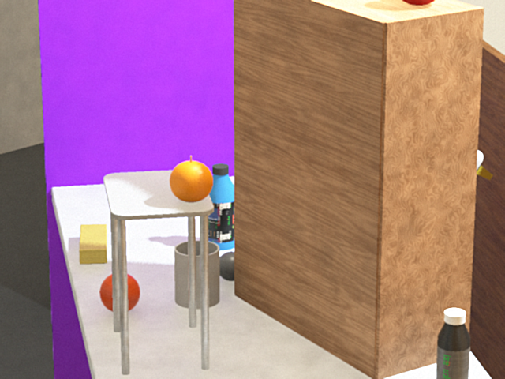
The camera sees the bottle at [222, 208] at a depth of 293 cm.
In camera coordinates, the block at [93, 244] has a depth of 291 cm.
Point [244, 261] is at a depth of 271 cm.
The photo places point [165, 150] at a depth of 331 cm.
